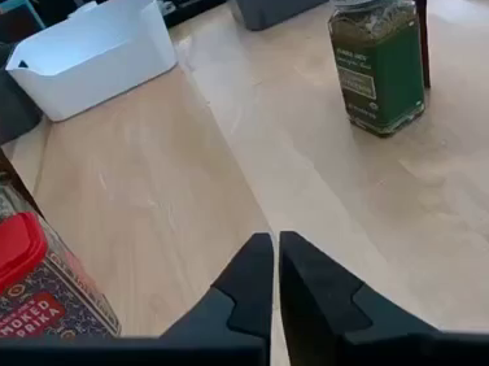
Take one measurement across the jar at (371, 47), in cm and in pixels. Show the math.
Actual span ≈ 5.2 cm
Endpoints: (333, 55), (420, 38)
Apparent span = √((420 − 333)² + (55 − 38)²) = 89 px
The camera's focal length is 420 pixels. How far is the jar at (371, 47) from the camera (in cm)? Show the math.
Distance from the camera = focal length × actual span / apparent span = 420 × 5.2 / 89 = 24.5 cm
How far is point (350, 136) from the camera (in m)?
0.306
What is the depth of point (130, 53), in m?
0.495
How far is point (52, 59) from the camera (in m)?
0.584
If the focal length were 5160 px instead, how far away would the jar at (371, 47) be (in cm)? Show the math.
Distance from the camera = focal length × actual span / apparent span = 5160 × 5.2 / 89 = 301.5 cm
